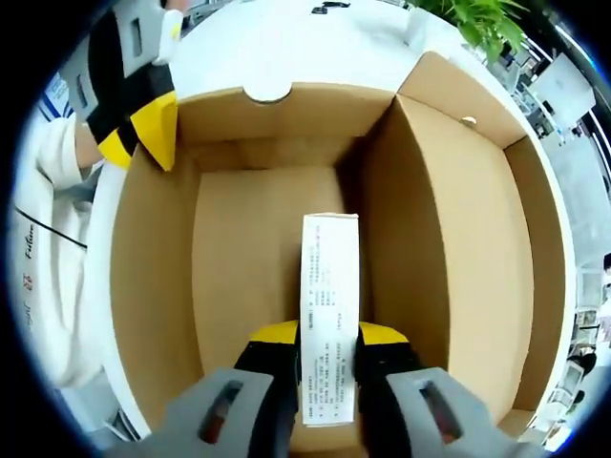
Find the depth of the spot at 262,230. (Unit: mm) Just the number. 150
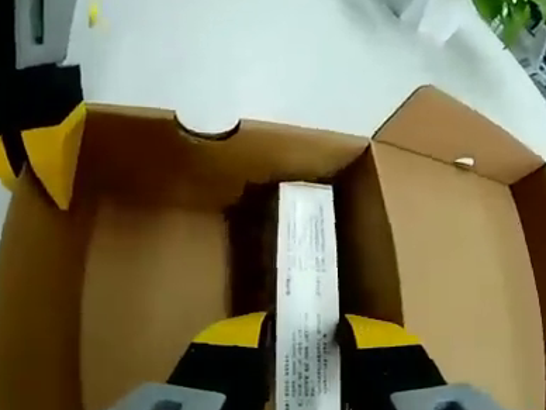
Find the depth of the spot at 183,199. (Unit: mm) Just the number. 170
